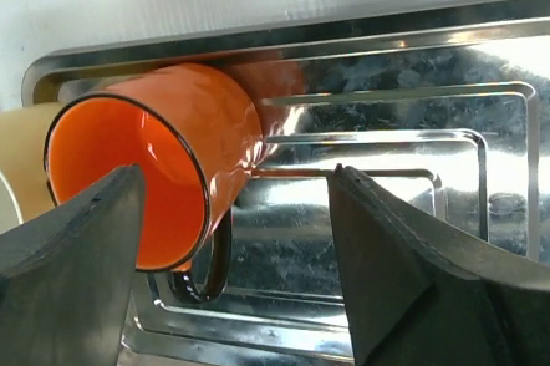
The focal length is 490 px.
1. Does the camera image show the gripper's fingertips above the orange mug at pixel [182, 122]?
No.
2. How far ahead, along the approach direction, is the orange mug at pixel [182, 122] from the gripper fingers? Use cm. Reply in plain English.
For the fingertips to be even with the orange mug at pixel [182, 122], the arm must advance 4.8 centimetres.
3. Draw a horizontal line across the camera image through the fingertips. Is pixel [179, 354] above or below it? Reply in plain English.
In the camera image, pixel [179, 354] is below the fingertips.
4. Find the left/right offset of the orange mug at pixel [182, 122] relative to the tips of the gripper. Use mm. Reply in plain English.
The side offset from the fingertips to the orange mug at pixel [182, 122] works out to 23 millimetres to the left.
